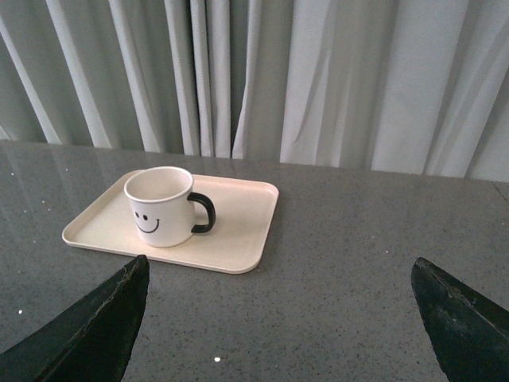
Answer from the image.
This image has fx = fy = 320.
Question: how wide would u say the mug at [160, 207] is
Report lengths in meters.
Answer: Maybe 0.093 meters.

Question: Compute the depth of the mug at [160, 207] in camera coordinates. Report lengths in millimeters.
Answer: It's about 402 millimeters away.

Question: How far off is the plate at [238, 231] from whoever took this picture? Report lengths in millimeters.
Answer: Looks like 482 millimeters.

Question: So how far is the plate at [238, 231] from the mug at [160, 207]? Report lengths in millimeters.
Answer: approx 131 millimeters

